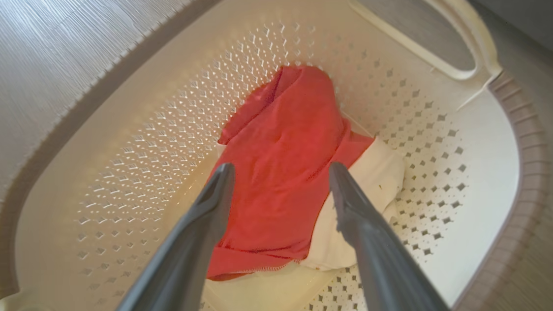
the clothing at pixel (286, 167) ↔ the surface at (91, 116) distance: 15.9 centimeters
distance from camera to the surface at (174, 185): 27.6 centimeters
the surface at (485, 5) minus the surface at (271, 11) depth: 4.4 centimeters
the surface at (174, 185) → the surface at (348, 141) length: 19.4 centimeters
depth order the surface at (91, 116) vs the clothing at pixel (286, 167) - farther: the clothing at pixel (286, 167)
